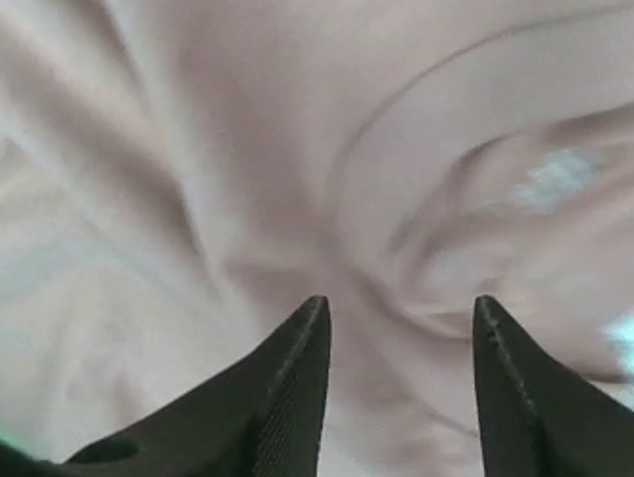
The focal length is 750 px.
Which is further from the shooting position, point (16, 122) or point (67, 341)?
point (67, 341)

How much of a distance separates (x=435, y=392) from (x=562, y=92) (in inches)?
4.03

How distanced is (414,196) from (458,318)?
0.131 feet

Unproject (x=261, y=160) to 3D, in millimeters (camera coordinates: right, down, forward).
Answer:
(-15, -21, 207)

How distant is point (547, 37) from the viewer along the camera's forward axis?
0.566 ft

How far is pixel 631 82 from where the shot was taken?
17.3cm

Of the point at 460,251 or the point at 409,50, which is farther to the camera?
the point at 460,251

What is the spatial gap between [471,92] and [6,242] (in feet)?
0.505

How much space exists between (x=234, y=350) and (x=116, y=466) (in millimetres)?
178

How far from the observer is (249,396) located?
0.094m

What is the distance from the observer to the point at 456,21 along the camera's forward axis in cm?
17.6

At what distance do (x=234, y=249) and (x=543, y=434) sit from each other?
147 mm

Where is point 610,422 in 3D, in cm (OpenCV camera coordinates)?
(3.2, 2.0, 8.0)

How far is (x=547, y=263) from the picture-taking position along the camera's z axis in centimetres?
20.7

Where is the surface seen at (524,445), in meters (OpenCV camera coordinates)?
(0.024, 0.024, 0.084)

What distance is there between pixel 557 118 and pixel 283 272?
0.088m

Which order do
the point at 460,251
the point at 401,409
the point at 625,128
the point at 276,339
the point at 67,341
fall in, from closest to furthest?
the point at 276,339, the point at 625,128, the point at 460,251, the point at 401,409, the point at 67,341

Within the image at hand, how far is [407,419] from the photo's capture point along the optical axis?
0.235 m

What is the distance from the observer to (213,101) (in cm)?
19.9

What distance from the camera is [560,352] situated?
22.3cm

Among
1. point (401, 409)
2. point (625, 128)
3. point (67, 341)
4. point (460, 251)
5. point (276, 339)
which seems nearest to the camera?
point (276, 339)

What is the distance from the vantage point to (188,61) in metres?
0.196

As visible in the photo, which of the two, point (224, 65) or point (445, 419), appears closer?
point (224, 65)
